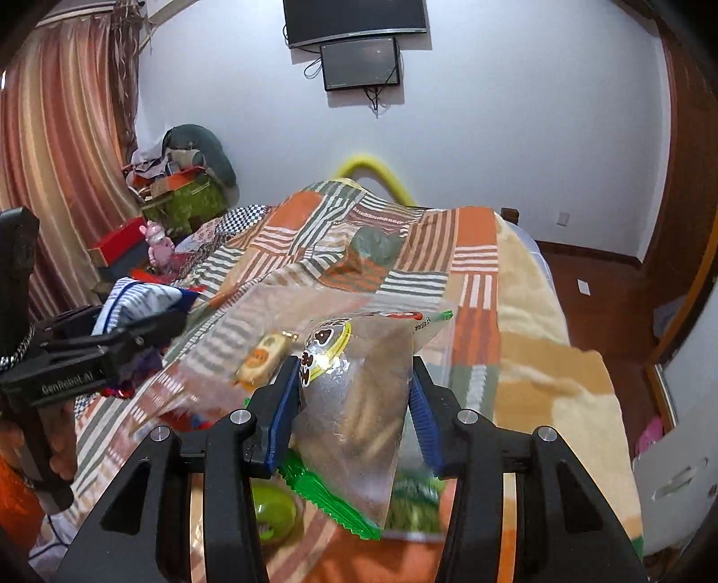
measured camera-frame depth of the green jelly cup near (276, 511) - 151 millimeters
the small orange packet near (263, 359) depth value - 309 millimeters
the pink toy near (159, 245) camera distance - 941 millimeters
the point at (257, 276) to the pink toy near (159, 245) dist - 663 millimeters
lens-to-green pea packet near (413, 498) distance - 165 millimeters
